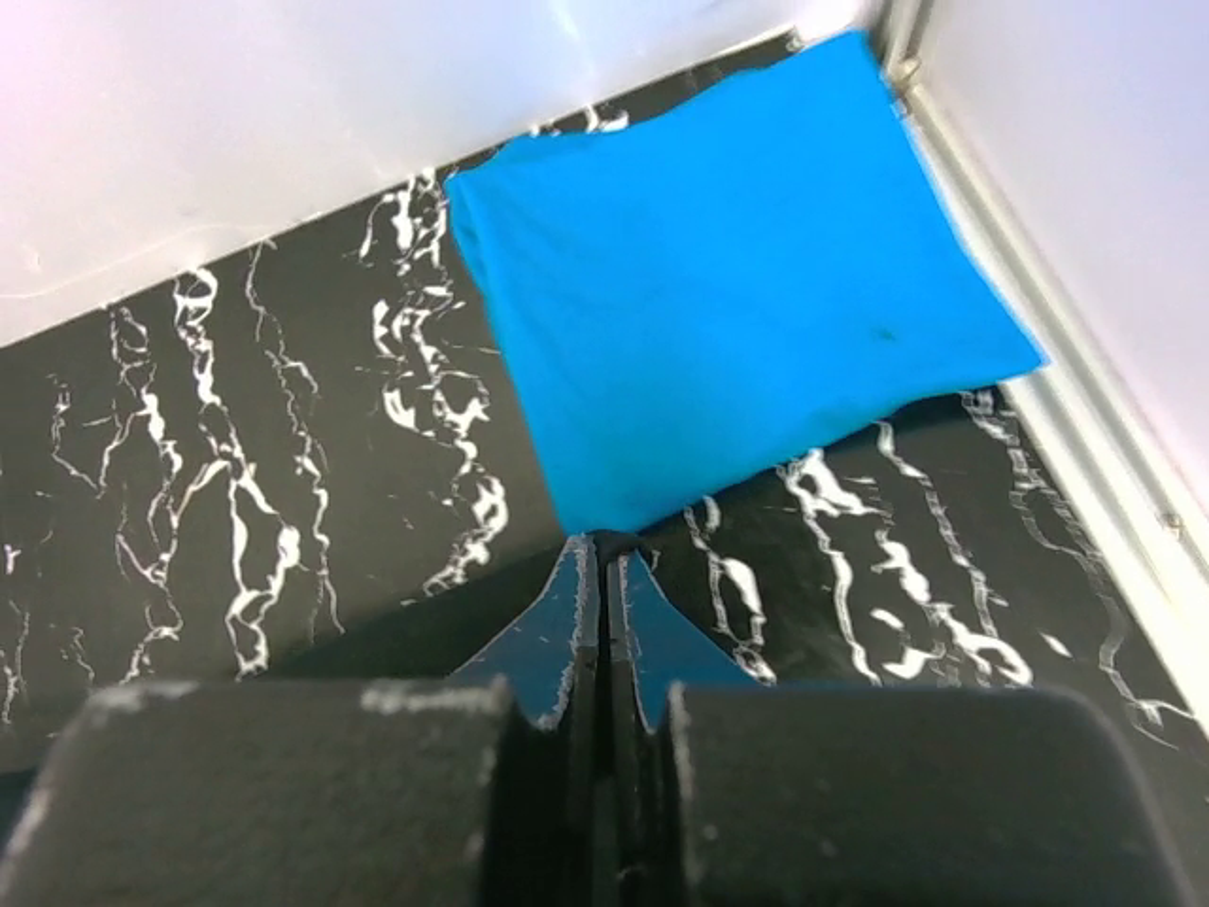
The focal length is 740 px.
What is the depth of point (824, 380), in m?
0.336
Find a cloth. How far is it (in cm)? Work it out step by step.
Position in the image: (724, 282)
Edges: (506, 363), (930, 190)
Size in pixels = √((930 − 506)² + (363 − 190)²) = 458 px
Real size ≈ 22.2 cm
Distance = focal length × real size / size in pixels = 740 × 22.2 / 458 = 35.9 cm
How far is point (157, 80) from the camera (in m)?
0.326
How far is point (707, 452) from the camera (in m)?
0.340
